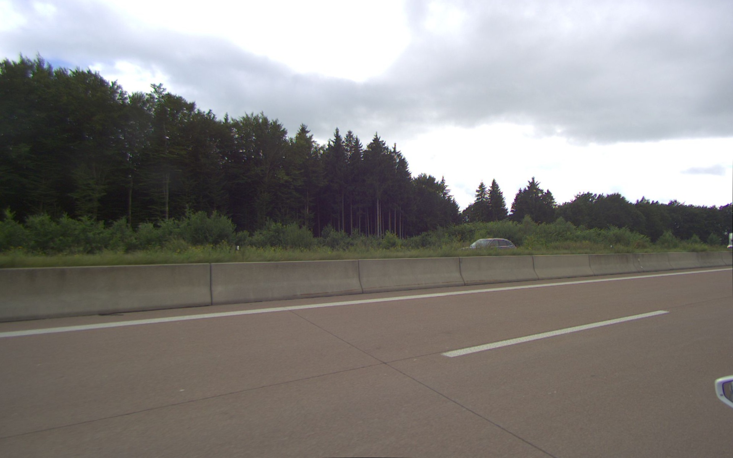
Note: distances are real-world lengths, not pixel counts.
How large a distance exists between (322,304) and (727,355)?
20.0 feet

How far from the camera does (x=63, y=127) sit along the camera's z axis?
51.4 m

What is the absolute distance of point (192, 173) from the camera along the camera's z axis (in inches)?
2446

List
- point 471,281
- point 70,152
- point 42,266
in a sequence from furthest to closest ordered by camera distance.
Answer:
point 70,152 → point 471,281 → point 42,266

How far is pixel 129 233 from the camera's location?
129ft

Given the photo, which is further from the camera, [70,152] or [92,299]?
[70,152]

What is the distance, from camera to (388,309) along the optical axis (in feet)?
23.4

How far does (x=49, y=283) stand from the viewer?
641 cm

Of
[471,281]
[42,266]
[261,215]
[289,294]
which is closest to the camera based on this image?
[42,266]

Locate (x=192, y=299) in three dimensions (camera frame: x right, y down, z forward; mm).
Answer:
(-3473, 1273, 7389)

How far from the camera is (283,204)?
6710cm

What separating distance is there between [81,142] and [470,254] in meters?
59.7

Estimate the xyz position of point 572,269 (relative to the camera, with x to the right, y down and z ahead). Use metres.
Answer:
(7.72, 1.37, 14.30)

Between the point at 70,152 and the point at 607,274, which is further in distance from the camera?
the point at 70,152

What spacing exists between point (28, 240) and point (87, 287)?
36590mm

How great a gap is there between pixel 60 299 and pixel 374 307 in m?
5.46

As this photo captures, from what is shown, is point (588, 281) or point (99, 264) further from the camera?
point (588, 281)

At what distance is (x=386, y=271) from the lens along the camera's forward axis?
32.8 ft

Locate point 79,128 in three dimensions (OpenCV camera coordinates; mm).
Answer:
(-40660, -13915, 52701)

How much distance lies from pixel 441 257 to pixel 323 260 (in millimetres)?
3794

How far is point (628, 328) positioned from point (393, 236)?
32131 mm

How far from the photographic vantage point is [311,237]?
147 ft

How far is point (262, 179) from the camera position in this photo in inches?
2570
